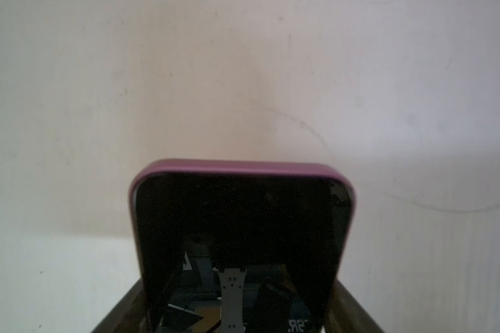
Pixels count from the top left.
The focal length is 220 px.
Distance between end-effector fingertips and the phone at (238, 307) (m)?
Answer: My estimate: 0.012 m.
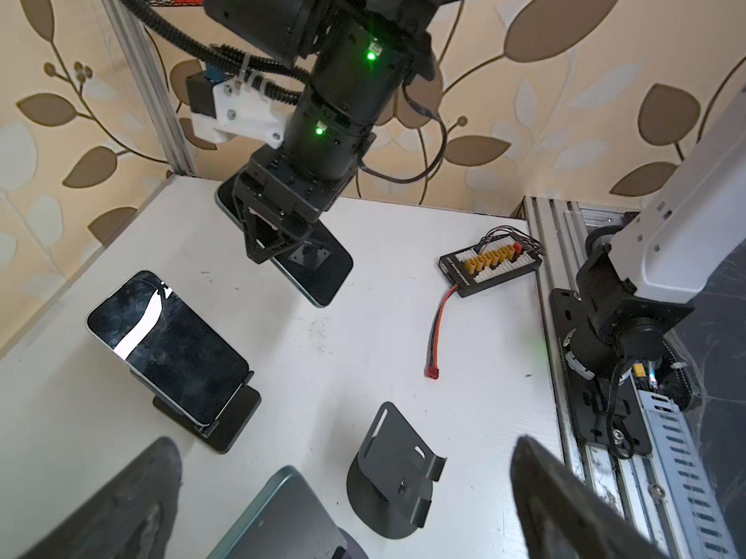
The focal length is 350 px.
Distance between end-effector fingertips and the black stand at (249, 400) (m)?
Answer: My estimate: 0.346 m.
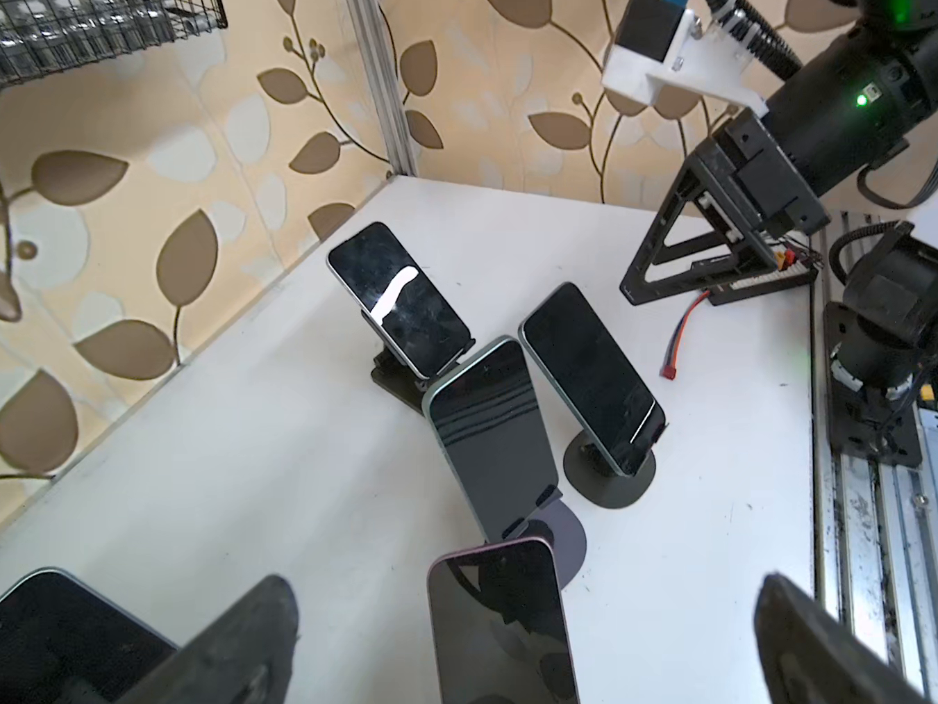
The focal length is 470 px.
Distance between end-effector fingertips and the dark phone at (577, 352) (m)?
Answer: My estimate: 0.276 m.
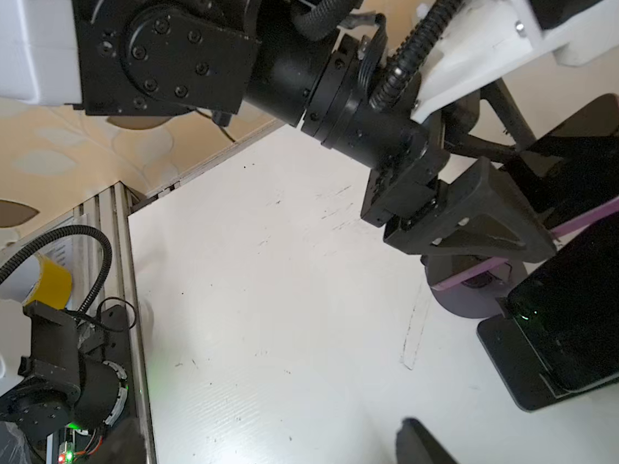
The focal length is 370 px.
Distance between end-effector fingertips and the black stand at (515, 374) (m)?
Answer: My estimate: 0.285 m.
